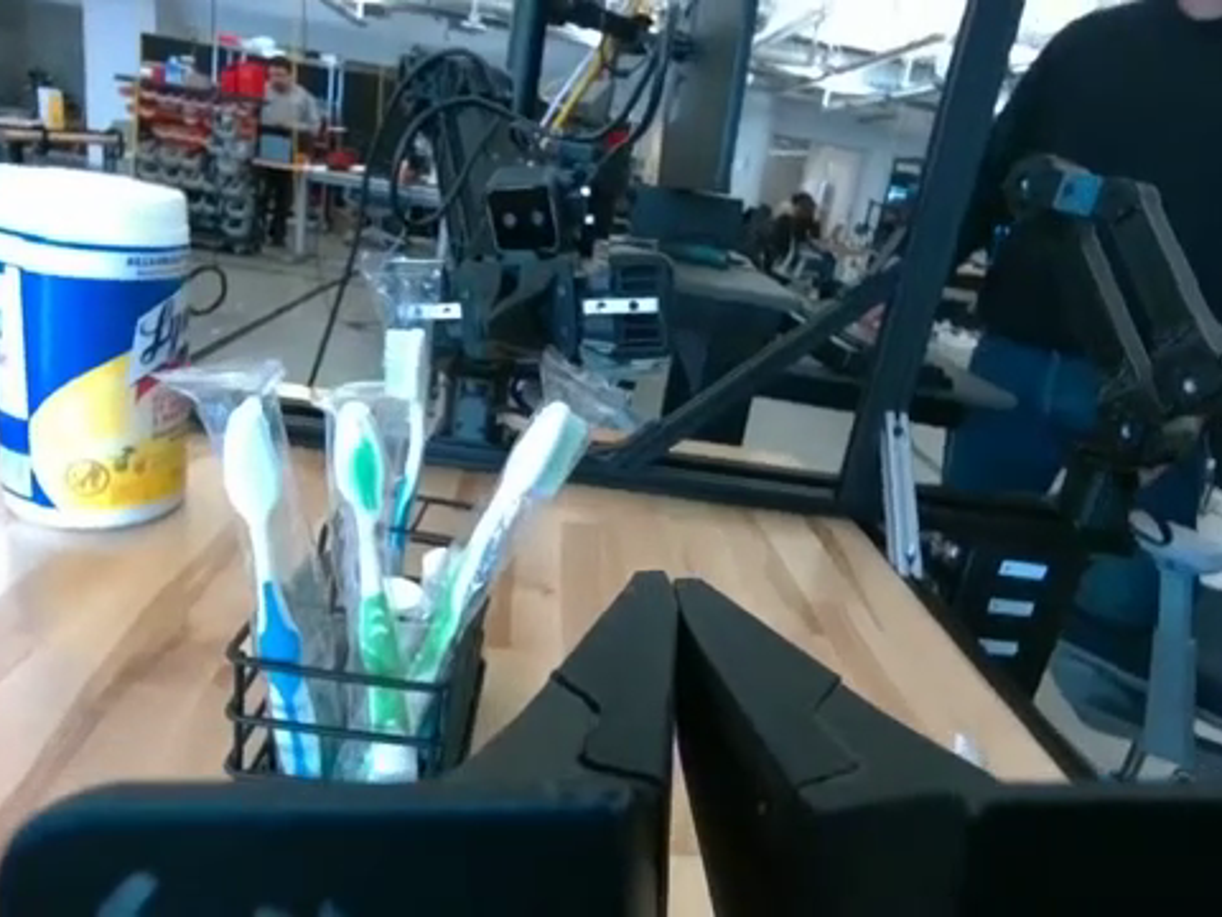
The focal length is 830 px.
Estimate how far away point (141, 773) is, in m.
0.344
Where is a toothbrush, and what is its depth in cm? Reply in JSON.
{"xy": [250, 472], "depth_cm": 23.4}
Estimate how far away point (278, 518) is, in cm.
24.5
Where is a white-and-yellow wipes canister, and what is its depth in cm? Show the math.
Position in the image: (87, 238)
Opposite edges: (82, 528), (87, 172)
Size in pixels = √((87 - 82)² + (528 - 172)²) = 356 px
Actual size ≈ 21.5 cm
Depth = focal length × actual size / size in pixels = 830 × 21.5 / 356 = 50.1 cm
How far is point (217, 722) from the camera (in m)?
0.386
